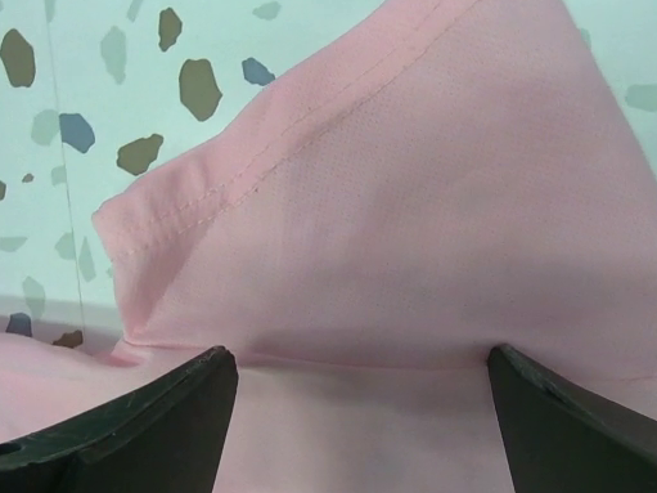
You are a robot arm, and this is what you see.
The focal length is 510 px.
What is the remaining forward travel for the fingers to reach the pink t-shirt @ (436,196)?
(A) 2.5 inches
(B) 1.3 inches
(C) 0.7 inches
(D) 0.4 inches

(B) 1.3 inches

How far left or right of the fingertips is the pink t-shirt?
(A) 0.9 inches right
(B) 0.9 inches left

(A) 0.9 inches right

